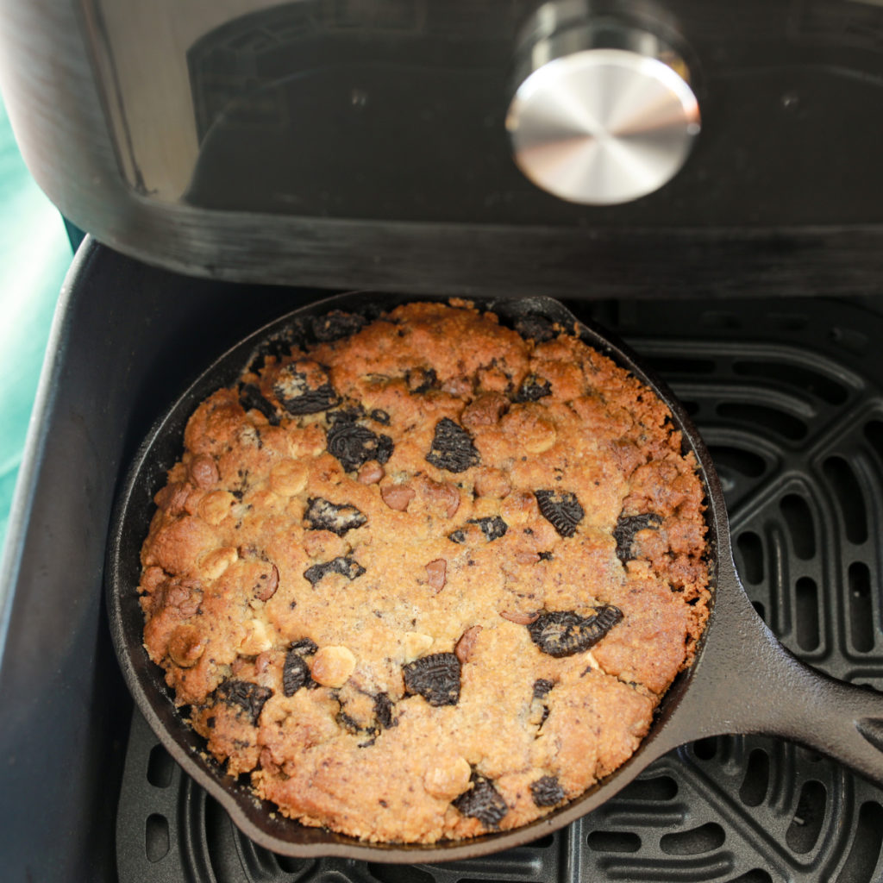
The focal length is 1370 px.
The depth at the stainless steel knob seen at (601, 113) is thirty-three centimetres.
The depth of the spot at (485, 721) is forty-six centimetres.
The actual distance between the spot at (773, 239) and the spot at (485, 219) is close to seven centimetres.
From the look of it, the spot at (485, 219) is thirty-five centimetres from the camera.
The spot at (773, 239) is at a depth of thirty-five centimetres.
The range from the camera to the spot at (71, 337) is forty-four centimetres.
